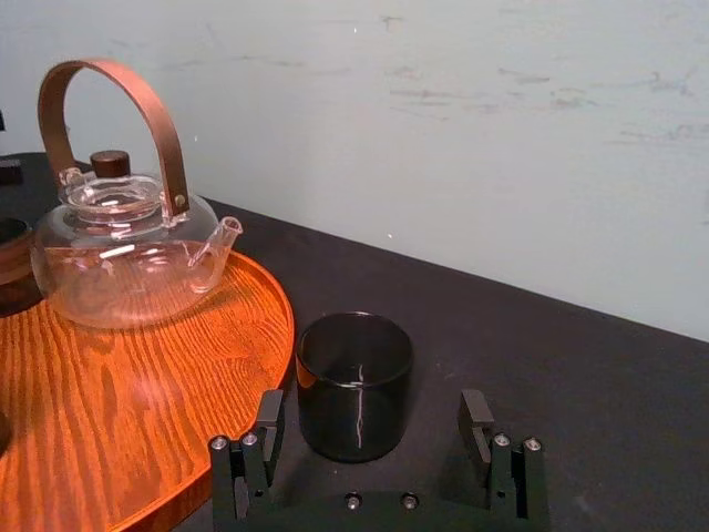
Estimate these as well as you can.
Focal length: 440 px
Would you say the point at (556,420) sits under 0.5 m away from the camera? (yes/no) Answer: Yes.
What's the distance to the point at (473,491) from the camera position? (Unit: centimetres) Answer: Depth: 23.3 cm.
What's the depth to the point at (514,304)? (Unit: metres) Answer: Somewhere near 0.394 m.
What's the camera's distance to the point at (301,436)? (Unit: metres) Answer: Estimated at 0.265 m.
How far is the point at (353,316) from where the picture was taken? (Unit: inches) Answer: 10.7 in or so.
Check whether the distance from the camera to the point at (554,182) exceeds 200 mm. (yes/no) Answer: Yes.
